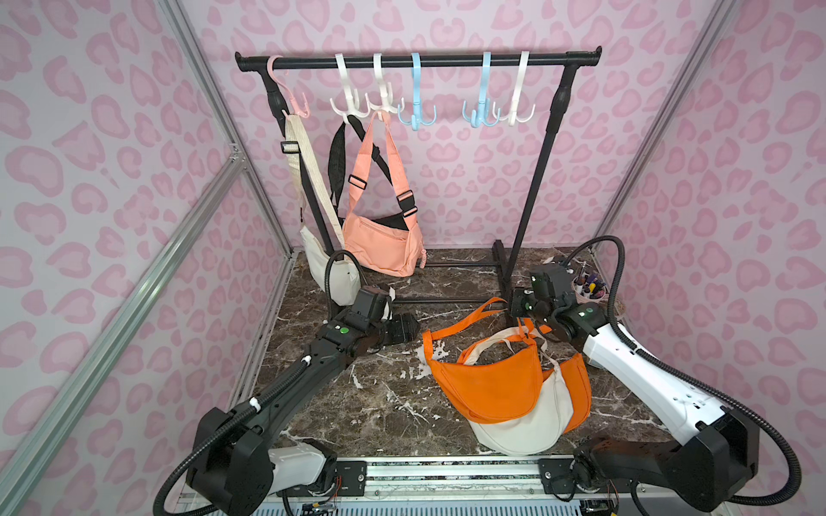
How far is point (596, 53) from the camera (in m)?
0.585
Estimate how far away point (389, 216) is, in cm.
100.1
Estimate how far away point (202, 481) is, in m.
0.420
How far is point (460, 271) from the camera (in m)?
1.157
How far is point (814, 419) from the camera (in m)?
0.579
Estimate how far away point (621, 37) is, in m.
0.762
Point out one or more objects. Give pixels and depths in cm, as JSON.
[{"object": "pink plastic hook", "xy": [305, 113], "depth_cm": 65.8}]
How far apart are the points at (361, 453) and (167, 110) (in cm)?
90.1
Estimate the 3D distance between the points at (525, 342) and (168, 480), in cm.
82.3
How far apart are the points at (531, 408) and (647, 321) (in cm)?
51.0
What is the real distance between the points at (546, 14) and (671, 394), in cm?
81.8
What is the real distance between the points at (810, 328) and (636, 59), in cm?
68.2
